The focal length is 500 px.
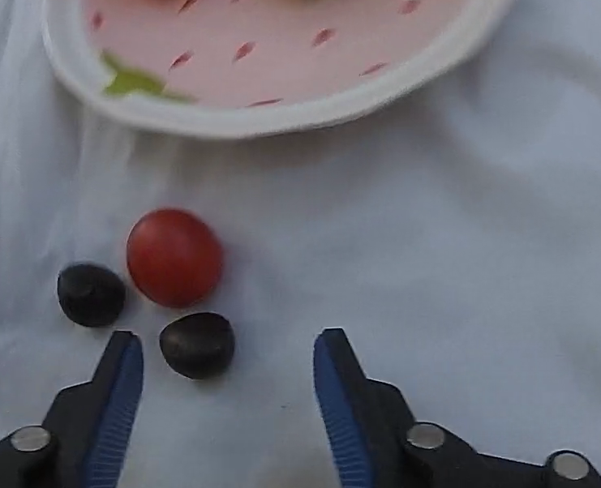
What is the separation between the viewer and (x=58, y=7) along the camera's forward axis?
178 mm

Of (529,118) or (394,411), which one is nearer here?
(394,411)

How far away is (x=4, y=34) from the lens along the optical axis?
19.6 centimetres

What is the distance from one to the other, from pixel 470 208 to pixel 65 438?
0.12m

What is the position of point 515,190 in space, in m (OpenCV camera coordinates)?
(0.066, -0.015, 0.143)

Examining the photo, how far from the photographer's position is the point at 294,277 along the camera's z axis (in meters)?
0.16

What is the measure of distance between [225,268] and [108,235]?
49 mm

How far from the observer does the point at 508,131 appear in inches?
5.80

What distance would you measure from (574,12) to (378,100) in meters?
0.09

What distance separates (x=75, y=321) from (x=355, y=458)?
11.7 centimetres

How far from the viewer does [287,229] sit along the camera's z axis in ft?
0.53

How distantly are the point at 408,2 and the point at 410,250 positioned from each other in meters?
0.10

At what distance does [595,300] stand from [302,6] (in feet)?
0.49

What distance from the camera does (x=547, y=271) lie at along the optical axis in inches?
5.34

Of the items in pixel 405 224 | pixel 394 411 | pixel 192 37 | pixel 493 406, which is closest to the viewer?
pixel 394 411

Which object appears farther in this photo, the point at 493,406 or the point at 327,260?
the point at 327,260

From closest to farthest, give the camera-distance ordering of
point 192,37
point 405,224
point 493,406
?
point 493,406, point 405,224, point 192,37

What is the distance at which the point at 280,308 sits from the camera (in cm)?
15.6

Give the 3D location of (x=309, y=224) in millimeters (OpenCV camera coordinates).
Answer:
(3, -6, 160)

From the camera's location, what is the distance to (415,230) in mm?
150

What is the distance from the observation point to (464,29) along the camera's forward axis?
0.14m

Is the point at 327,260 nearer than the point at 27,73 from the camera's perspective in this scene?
Yes

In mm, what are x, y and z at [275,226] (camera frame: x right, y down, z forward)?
(-8, -6, 162)
